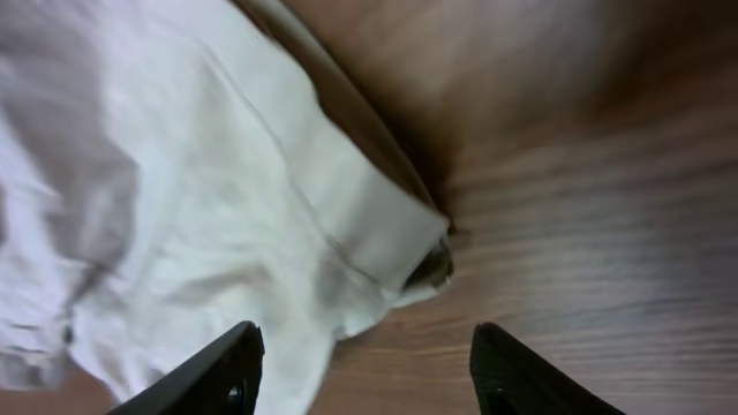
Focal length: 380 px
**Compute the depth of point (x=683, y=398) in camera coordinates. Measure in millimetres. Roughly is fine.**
Approximately 137 millimetres.

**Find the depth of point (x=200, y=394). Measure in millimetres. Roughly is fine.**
Approximately 62 millimetres.

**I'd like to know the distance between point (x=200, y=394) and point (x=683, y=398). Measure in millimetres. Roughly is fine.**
Approximately 168 millimetres.

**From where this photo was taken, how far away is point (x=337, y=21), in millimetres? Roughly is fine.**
Approximately 131 millimetres.

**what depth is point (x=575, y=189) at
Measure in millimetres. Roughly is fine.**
Approximately 120 millimetres.

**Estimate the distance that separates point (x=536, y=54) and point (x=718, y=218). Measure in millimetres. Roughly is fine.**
Approximately 70 millimetres.

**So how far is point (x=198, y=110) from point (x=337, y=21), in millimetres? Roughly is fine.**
Approximately 80 millimetres.

